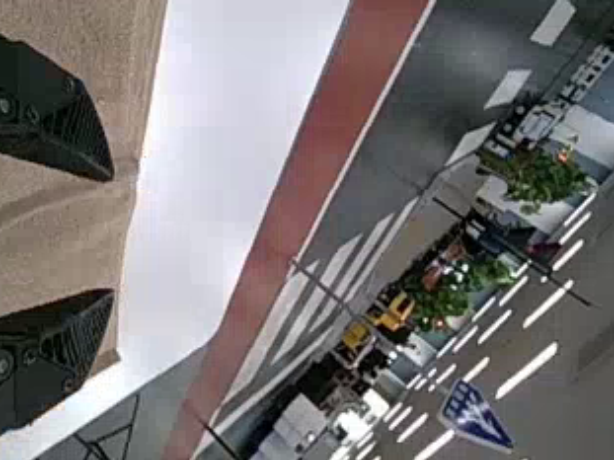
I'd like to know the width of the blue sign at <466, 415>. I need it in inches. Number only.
16.3
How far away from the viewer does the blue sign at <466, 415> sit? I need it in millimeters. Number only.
2769
